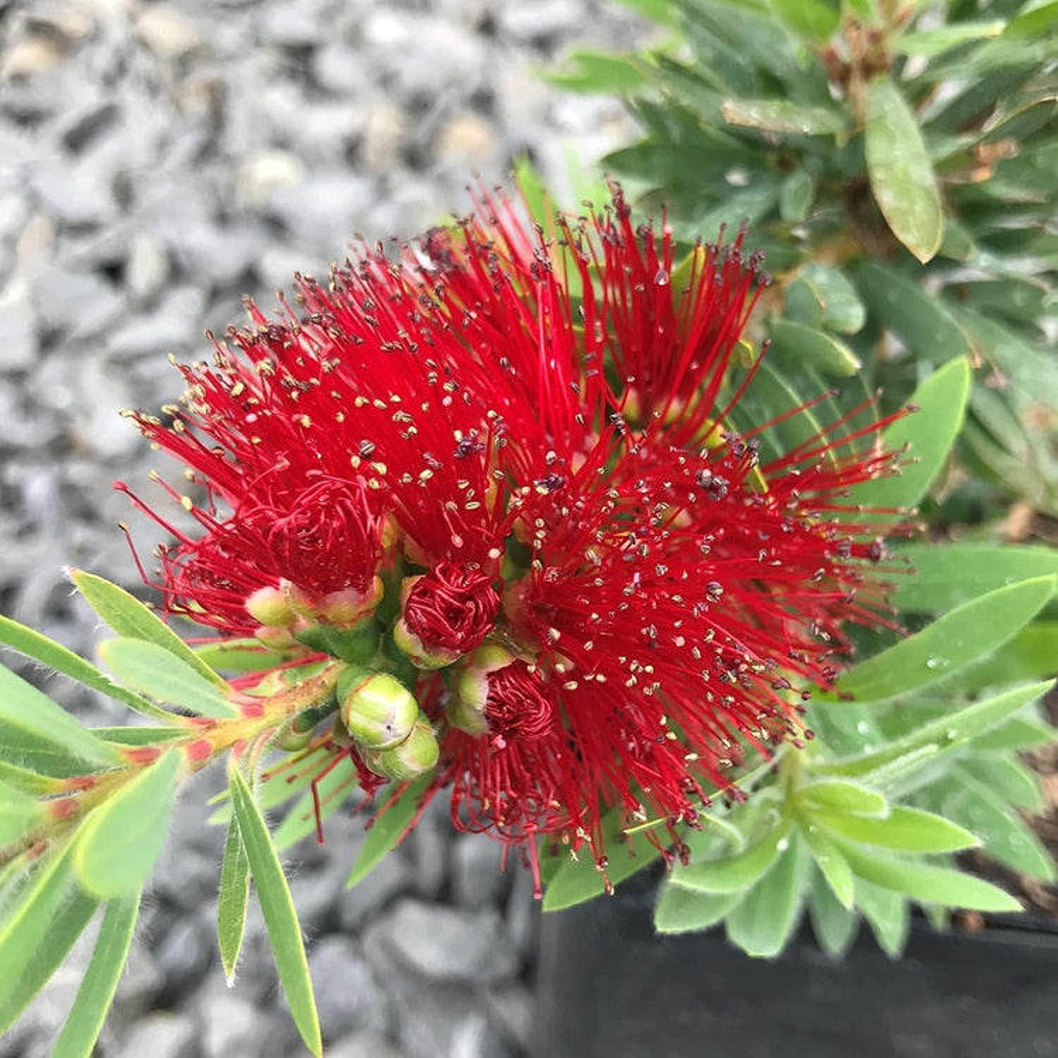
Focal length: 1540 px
[request] Teleop here, how wide is the bottlebrush bloom so I can set the jaws?
[reply] 6.7 centimetres
[request] between the green leaf at (927, 882) and the gray stone at (449, 943) which is further from camera
[reply] the gray stone
